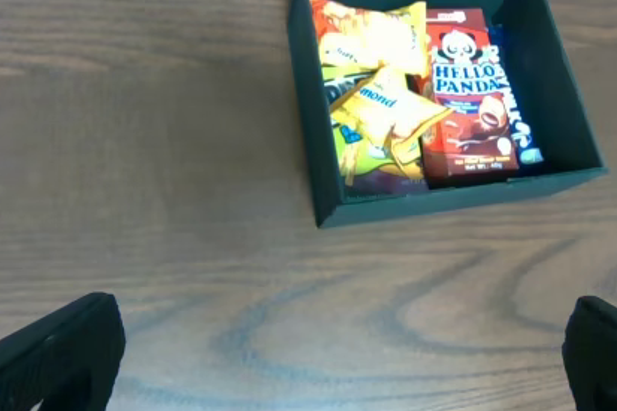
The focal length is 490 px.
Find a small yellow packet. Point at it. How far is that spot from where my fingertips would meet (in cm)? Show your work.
Where the fingertips would meet: pixel (335, 322), depth ≈ 9.5 cm
Small yellow packet: pixel (387, 112), depth ≈ 33.7 cm
Ahead = object depth − fingertip depth = 33.7 − 9.5 = 24.2 cm
Right of the fingertips ≈ 3.4 cm
Down from the fingertips ≈ -6.0 cm
Distance = √(ahead² + right² + down²) = √(24.2² + 3.4² + (-6.0)²) = 25.2 cm
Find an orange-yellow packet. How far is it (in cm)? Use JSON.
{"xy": [368, 38], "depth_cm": 36.0}
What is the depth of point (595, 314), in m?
0.085
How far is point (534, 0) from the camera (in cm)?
39.6
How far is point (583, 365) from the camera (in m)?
0.088
